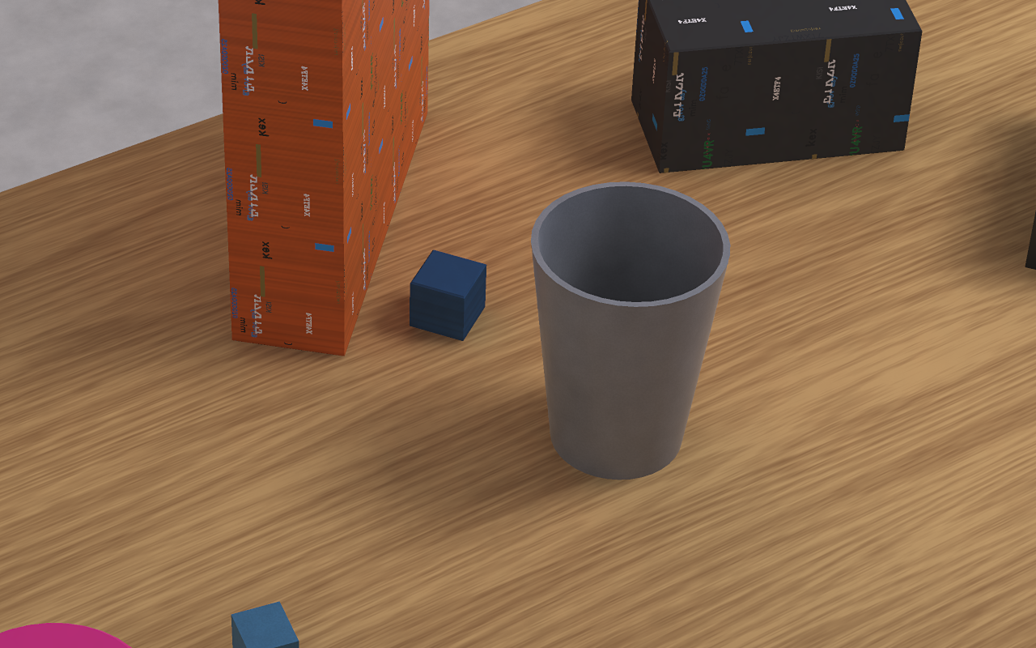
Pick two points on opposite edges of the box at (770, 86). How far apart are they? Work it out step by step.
Actual size ≈ 14.0 cm
Edge pixels: (632, 86), (913, 86)
Apparent size = 913 − 632 = 281 px
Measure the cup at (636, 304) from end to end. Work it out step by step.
Actual size ≈ 12.7 cm
Edge pixels: (624, 182), (653, 472)
Apparent size = √((653 − 624)² + (472 − 182)²) = 291 px
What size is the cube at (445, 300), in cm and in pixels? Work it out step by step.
Actual size ≈ 3.6 cm
Edge pixels: (436, 333), (458, 257)
Apparent size = √((458 − 436)² + (333 − 257)²) = 79 px
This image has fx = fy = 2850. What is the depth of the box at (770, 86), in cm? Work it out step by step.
Distance from the camera = focal length × actual size / apparent size = 2850 × 14.0 / 281 = 142.0 cm
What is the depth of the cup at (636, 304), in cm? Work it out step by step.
Distance from the camera = focal length × actual size / apparent size = 2850 × 12.7 / 291 = 124.4 cm
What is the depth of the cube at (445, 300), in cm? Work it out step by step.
Distance from the camera = focal length × actual size / apparent size = 2850 × 3.6 / 79 = 129.9 cm
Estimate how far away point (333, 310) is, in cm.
128.1
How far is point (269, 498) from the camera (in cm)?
122.6
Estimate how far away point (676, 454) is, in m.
1.25
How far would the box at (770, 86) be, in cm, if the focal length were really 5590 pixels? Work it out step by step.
Distance from the camera = focal length × actual size / apparent size = 5590 × 14.0 / 281 = 278.5 cm
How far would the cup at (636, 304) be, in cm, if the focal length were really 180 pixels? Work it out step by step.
Distance from the camera = focal length × actual size / apparent size = 180 × 12.7 / 291 = 7.9 cm
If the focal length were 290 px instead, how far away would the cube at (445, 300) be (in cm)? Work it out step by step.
Distance from the camera = focal length × actual size / apparent size = 290 × 3.6 / 79 = 13.2 cm
